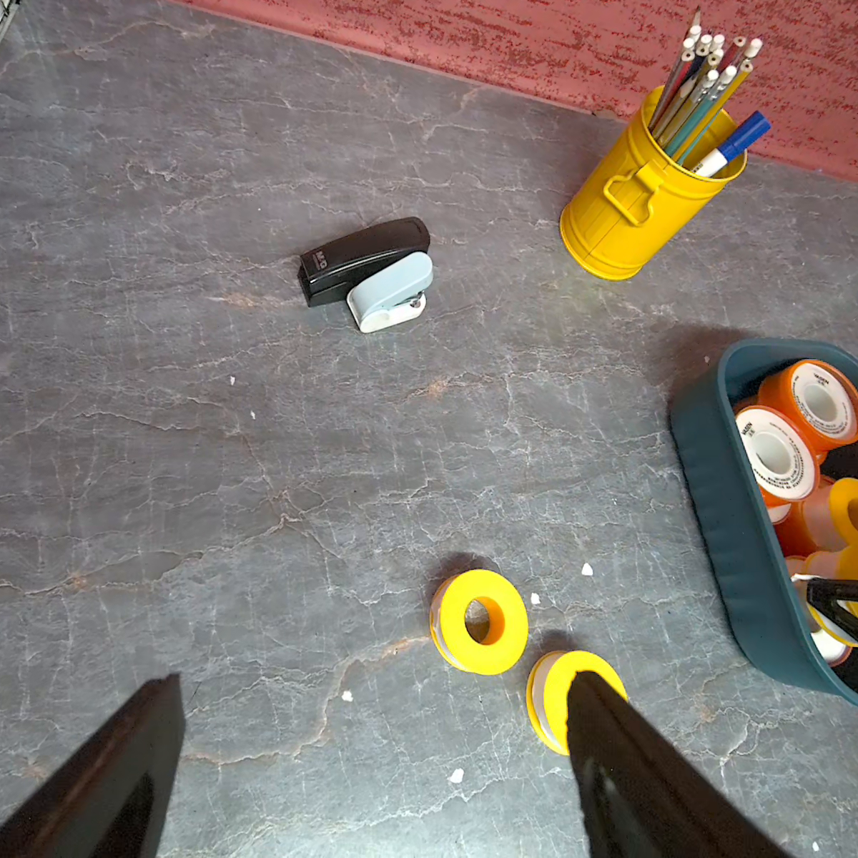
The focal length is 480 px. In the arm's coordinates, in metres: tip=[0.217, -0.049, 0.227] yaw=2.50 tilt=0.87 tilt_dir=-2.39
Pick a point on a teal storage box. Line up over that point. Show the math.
Teal storage box: pixel (765, 609)
Spot straight below the gripper: (298, 656)
Gap right in the image ≈ 0.308 m
Gap up in the image ≈ 0.024 m
Image right, in the arm's axes = (cos(yaw), sin(yaw)) = (cos(2.50), sin(2.50)) = (-0.801, 0.598)
Image up, in the arm's axes = (-sin(yaw), cos(yaw)) = (-0.598, -0.801)
Move = gap right * image right + gap up * image up = 0.308 * (-0.801, 0.598) + 0.024 * (-0.598, -0.801) = (-0.261, 0.165) m
Target = tip + move = (0.217, -0.049) + (-0.261, 0.165) = (-0.044, 0.116) m
Distance to move = sqrt((-0.261)^2 + 0.165^2) = 0.309 m
Lined up already (within 0.02 m)? 0.309 >= 0.02, so no
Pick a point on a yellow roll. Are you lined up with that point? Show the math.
Yellow roll: pixel (488, 656)
Spot straight below the gripper: (298, 656)
Gap right in the image ≈ 0.114 m
Gap up in the image ≈ -0.001 m
Image right, in the arm's axes = (cos(yaw), sin(yaw)) = (cos(2.50), sin(2.50)) = (-0.801, 0.598)
Image up, in the arm's axes = (-sin(yaw), cos(yaw)) = (-0.598, -0.801)
Move = gap right * image right + gap up * image up = 0.114 * (-0.801, 0.598) + (-0.001) * (-0.598, -0.801) = (-0.091, 0.069) m
Target = tip + move = (0.217, -0.049) + (-0.091, 0.069) = (0.126, 0.020) m
Distance to move = sqrt((-0.091)^2 + 0.069^2) = 0.114 m
Lined up (within 0.02 m)? 0.114 >= 0.02, so no
